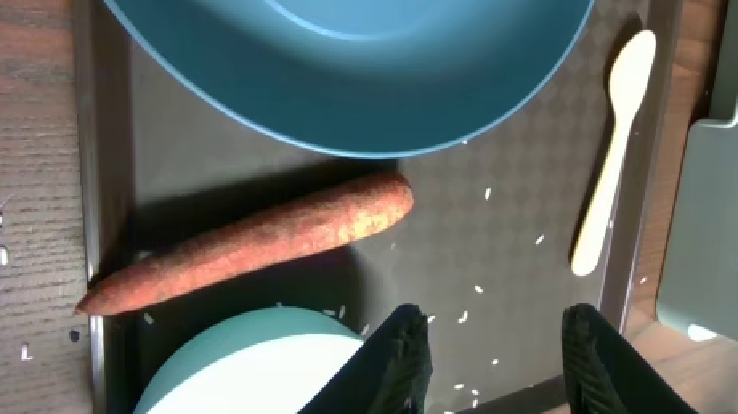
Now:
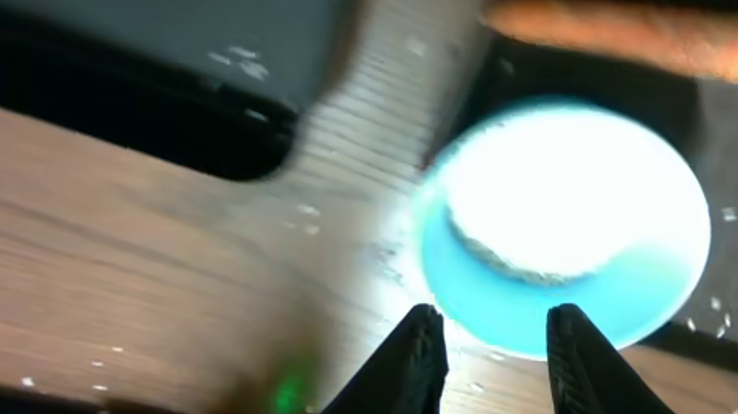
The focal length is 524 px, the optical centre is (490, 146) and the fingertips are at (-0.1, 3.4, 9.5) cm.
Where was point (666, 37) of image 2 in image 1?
[285, 239]
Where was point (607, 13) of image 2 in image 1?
[215, 246]
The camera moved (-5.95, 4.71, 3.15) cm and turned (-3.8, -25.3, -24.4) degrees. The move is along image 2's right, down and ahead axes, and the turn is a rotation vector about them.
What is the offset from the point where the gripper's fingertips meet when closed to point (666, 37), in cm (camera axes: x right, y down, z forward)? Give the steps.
Same point in image 1: (285, 239)
Lens distortion: small
Corrected for the turn = (285, 239) rotated by (3.8, 25.3, 24.4) degrees = (509, 160)
Parallax in x = 509 - 666 = -157 px
Pixels from centre = 509 - 490 = 19 px
Depth = (focal length * move right - pixels from centre * move ahead) / parallax = (524 * (-5.95) - 19 * 3.15) / (-157) = (-3117.8 - 59.85) / (-157) = -3177.65 / (-157) = 20.2 cm
Right of the camera = (x - centre x) * depth / focal length = (666 - 490) * 20.2 / 524 = 6.8 cm
Down from the camera = (y - centre y) * depth / focal length = (37 - 146) * 20.2 / 524 = -4.2 cm
From the fingertips = (right, down, depth) - fingertips = (6.8, -4.2, 20.2) - (-0.1, 3.4, 9.5) = (6.9, -7.6, 10.7) cm
Would closing now pinch that exact spot? no
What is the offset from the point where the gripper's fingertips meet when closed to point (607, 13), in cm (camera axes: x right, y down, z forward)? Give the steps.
Same point in image 1: (215, 246)
Lens distortion: small
Corrected for the turn = (215, 246) rotated by (3.8, 25.3, 24.4) degrees = (456, 139)
Parallax in x = 456 - 607 = -151 px
Pixels from centre = 456 - 490 = -34 px
Depth = (focal length * move right - pixels from centre * move ahead) / parallax = (524 * (-5.95) - (-34) * 3.15) / (-151) = (-3117.8 - (-107.1)) / (-151) = -3010.7 / (-151) = 19.9 cm
Right of the camera = (x - centre x) * depth / focal length = (607 - 490) * 19.9 / 524 = 4.4 cm
Down from the camera = (y - centre y) * depth / focal length = (13 - 146) * 19.9 / 524 = -5.1 cm
From the fingertips = (right, down, depth) - fingertips = (4.4, -5.1, 19.9) - (-0.1, 3.4, 9.5) = (4.5, -8.5, 10.4) cm
Would closing now pinch that exact spot? no
